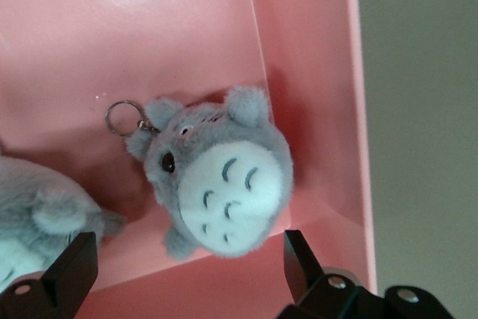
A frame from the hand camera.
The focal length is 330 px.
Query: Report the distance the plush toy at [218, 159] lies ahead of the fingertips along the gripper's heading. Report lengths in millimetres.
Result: 7mm
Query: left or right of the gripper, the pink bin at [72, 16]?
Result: left
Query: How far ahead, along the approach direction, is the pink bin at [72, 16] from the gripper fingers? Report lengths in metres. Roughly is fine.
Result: 0.04m
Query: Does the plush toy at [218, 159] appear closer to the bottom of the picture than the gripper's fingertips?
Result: no
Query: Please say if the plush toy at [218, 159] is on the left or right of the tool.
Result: right
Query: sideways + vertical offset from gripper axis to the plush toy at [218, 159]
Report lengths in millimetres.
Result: right: 14mm / up: 38mm
